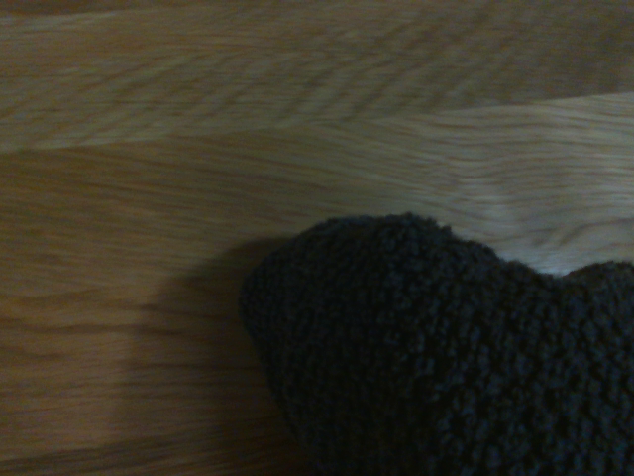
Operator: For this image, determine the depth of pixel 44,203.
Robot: 19.4 cm
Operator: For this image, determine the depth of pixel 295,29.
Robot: 21.7 cm
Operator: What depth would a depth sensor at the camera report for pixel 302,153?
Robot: 20.9 cm
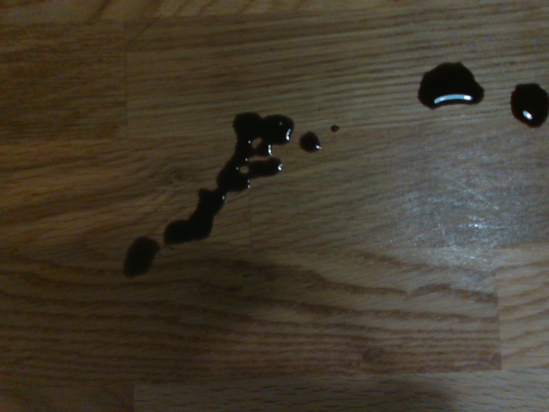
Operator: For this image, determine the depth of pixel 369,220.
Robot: 20.6 cm
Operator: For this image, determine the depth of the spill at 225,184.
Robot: 20.7 cm
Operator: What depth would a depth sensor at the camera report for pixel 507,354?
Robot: 20.5 cm
